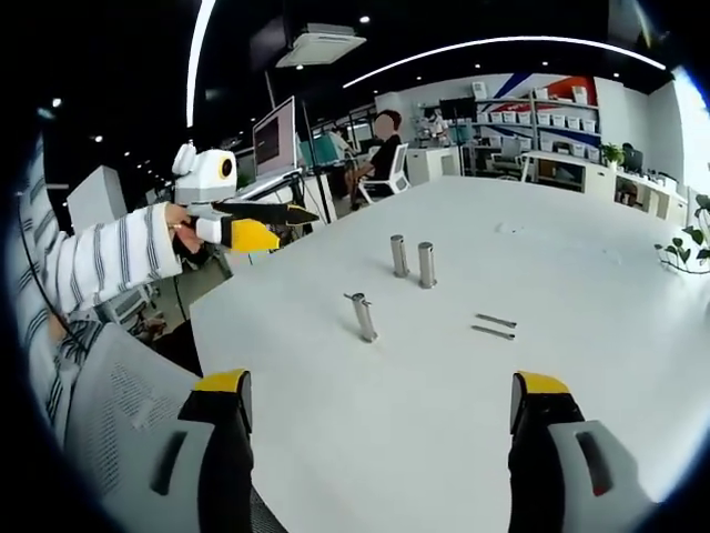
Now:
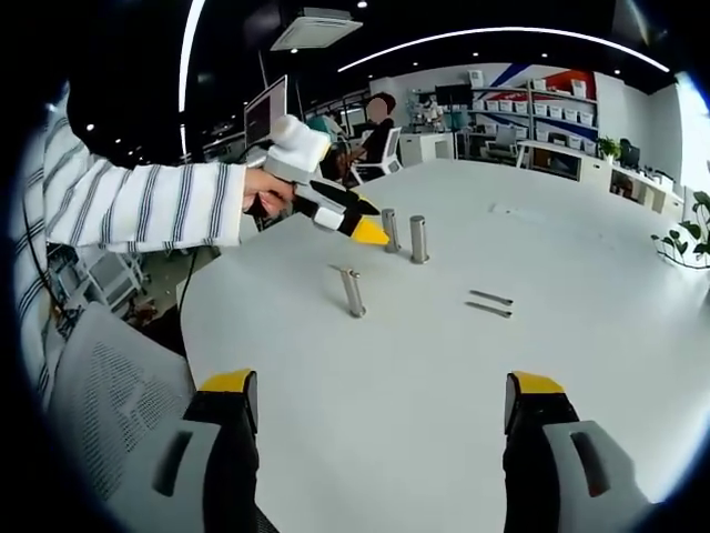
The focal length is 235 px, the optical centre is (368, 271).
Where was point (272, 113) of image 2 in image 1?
[280, 133]
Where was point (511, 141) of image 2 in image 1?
[516, 153]
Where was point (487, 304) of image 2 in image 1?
[492, 328]
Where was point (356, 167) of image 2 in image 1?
[364, 183]
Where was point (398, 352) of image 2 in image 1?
[408, 375]
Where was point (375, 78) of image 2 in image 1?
[380, 93]
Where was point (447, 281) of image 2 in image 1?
[454, 305]
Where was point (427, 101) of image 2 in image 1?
[432, 115]
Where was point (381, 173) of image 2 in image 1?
[388, 191]
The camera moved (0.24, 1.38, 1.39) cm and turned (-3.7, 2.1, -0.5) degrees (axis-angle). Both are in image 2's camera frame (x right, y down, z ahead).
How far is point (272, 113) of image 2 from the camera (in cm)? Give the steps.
Match in image 1: (280, 133)
Lens distortion: too large to triangulate
Depth: about 57.0 cm
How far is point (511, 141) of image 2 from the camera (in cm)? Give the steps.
Match in image 1: (516, 153)
Lens distortion: too large to triangulate
Depth: about 411.1 cm
